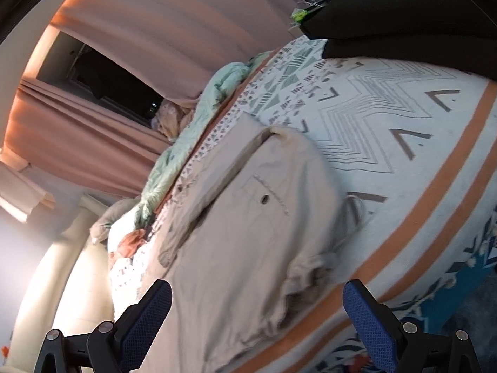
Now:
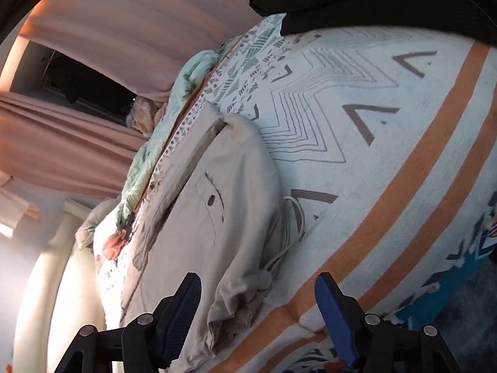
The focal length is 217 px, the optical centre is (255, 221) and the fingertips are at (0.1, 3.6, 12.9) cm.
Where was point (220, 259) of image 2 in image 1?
[290, 244]
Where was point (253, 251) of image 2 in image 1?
[324, 236]
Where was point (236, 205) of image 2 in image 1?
[302, 202]
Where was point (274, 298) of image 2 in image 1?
[338, 276]
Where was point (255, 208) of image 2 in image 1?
[320, 204]
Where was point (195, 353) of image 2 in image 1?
[254, 333]
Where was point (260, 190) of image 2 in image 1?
[326, 190]
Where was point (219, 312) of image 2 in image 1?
[293, 286]
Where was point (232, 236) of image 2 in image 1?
[299, 226]
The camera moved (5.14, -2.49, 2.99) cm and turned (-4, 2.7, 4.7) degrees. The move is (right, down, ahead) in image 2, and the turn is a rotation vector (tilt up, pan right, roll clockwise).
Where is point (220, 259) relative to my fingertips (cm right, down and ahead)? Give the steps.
In image 1: (290, 244)
Lens distortion: small
Without the rotation = (290, 244) rotated by (4, -2.7, -4.7) degrees = (281, 226)
Disparity in x = 281 − 220 = 61 px
Pixels from centre = 281 − 255 = 26 px
Depth = (focal length × move right − pixels from centre × move ahead) ÷ disparity = (217 × 5.14 − 26 × 2.99) ÷ 61 = (1115.38 − 77.74) ÷ 61 = 1037.64 ÷ 61 = 17.0 cm
Right of the camera = (x − centre x) × depth ÷ focal length = (220 − 255) × 17.0 ÷ 217 = -2.7 cm
Down from the camera = (y − centre y) × depth ÷ focal length = (259 − 221) × 17.0 ÷ 217 = 3.0 cm
Offset = (right, down, depth) − fingertips = (-2.7, 3.0, 17.0) − (0.1, 3.6, 12.9) = (-2.8, -0.6, 4.1) cm
Between the fingers? no
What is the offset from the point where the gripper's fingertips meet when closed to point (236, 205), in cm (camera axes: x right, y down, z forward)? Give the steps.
In image 1: (302, 202)
Lens distortion: small
Without the rotation = (302, 202) rotated by (4, -2.7, -4.7) degrees = (289, 183)
Disparity in x = 289 − 236 = 53 px
Pixels from centre = 289 − 255 = 34 px
Depth = (focal length × move right − pixels from centre × move ahead) ÷ disparity = (217 × 5.14 − 34 × 2.99) ÷ 53 = (1115.38 − 101.66) ÷ 53 = 1013.72 ÷ 53 = 19.1 cm
Right of the camera = (x − centre x) × depth ÷ focal length = (236 − 255) × 19.1 ÷ 217 = -1.7 cm
Down from the camera = (y − centre y) × depth ÷ focal length = (205 − 221) × 19.1 ÷ 217 = -1.4 cm
Offset = (right, down, depth) − fingertips = (-1.7, -1.4, 19.1) − (0.1, 3.6, 12.9) = (-1.8, -5.0, 6.2) cm
Between the fingers? no
